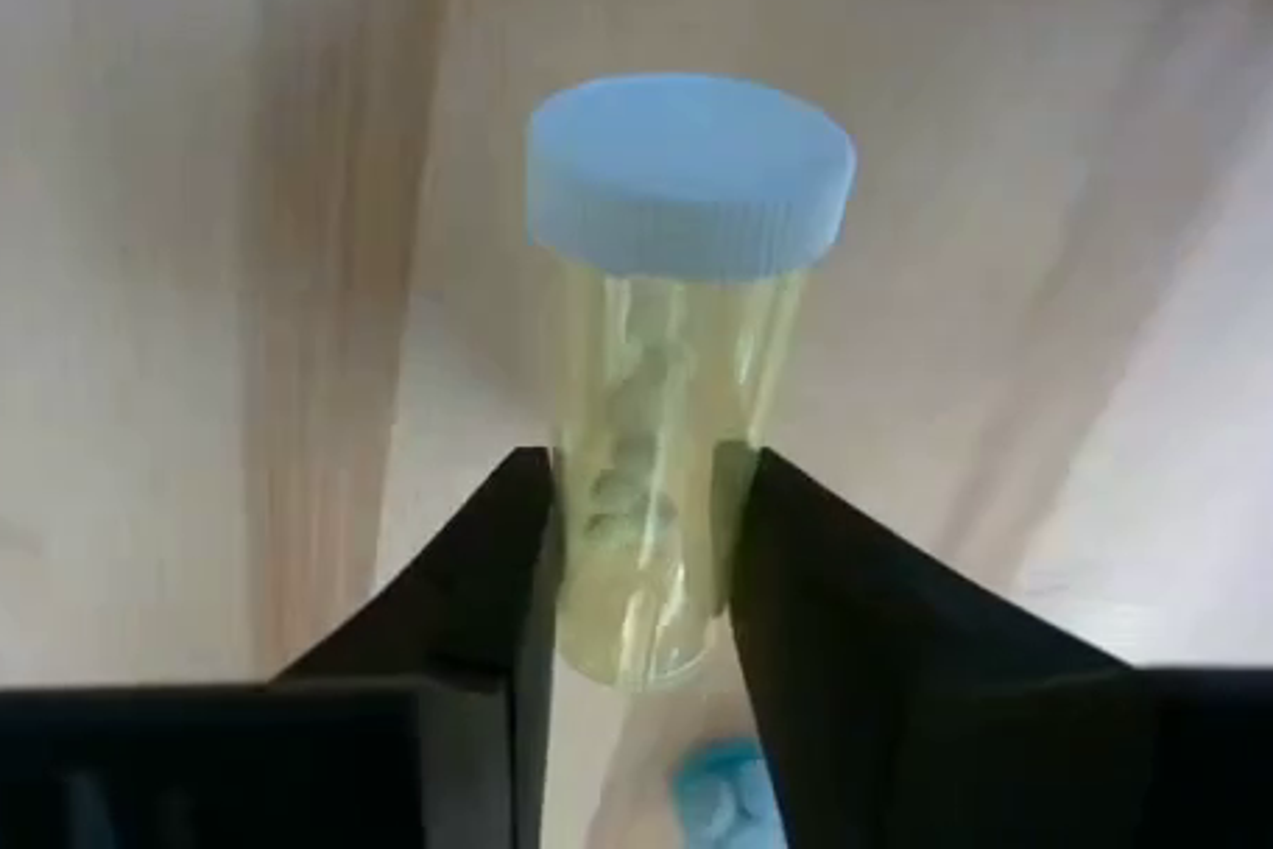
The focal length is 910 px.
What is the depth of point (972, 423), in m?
0.128
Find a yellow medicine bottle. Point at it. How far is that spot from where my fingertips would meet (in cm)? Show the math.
Where the fingertips would meet: at (662, 493), depth ≈ 10.9 cm
Yellow medicine bottle: at (663, 375), depth ≈ 9.1 cm
Forward = object depth − fingertip depth = 9.1 − 10.9 = -1.8 cm
Right of the fingertips ≈ -0.2 cm
Down from the fingertips ≈ -1.5 cm
Straight-line distance = √(forward² + right² + down²) = √((-1.8)² + (-0.2)² + (-1.5)²) = 2.4 cm
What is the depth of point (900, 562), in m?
0.074
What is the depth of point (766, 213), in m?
0.079
